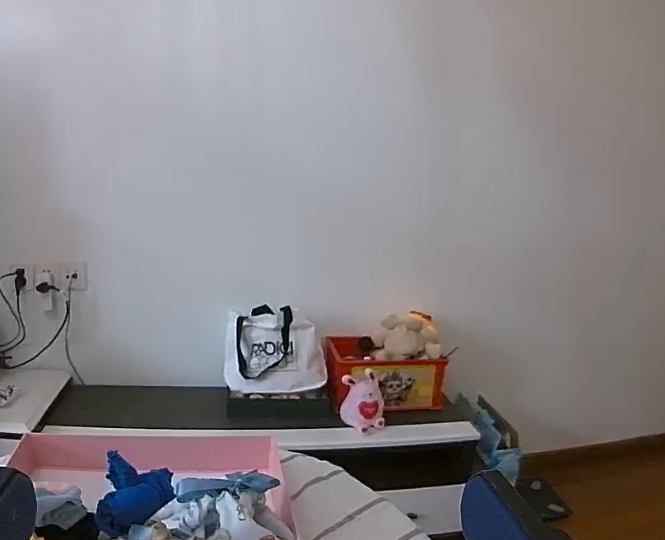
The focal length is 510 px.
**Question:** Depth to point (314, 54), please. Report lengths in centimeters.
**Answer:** Estimated at 155.1 centimeters.

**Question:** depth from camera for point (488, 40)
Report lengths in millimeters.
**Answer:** Its depth is about 1654 millimeters.

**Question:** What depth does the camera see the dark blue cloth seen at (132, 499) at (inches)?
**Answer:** I'd estimate 16.5 inches.

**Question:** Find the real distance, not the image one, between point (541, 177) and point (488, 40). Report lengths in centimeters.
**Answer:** Estimated: 52.8 centimeters.

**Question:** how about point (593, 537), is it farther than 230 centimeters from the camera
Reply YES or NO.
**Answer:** NO

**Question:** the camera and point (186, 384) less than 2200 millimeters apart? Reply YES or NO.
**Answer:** YES

